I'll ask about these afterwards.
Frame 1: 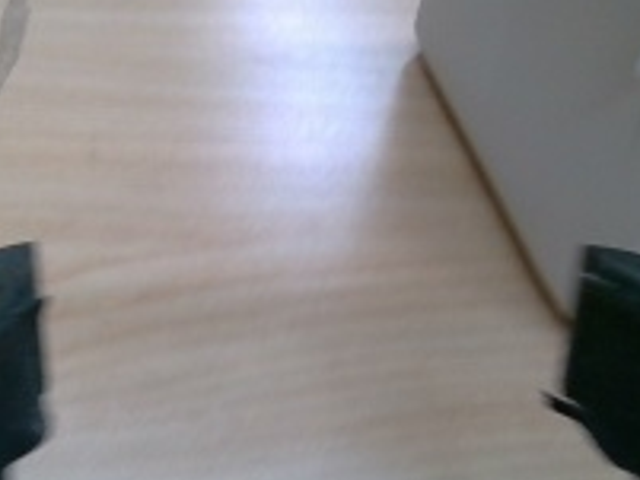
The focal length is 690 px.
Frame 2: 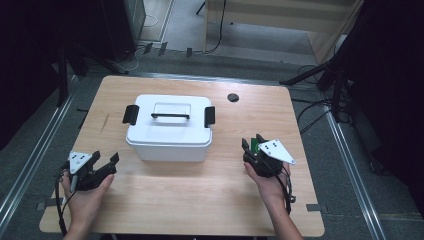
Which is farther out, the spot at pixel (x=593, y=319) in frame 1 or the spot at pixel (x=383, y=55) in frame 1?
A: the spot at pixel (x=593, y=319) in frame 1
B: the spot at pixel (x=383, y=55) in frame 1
B
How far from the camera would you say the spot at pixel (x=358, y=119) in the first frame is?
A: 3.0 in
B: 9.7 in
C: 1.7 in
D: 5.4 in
B
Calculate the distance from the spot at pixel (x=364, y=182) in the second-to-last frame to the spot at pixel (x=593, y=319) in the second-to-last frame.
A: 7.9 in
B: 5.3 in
B
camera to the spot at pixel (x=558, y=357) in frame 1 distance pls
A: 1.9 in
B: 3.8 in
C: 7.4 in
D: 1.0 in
C
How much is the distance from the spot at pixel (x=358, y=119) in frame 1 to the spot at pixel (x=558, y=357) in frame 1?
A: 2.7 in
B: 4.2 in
B
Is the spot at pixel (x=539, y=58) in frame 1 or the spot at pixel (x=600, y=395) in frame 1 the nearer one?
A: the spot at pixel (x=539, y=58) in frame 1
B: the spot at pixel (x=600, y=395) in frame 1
B
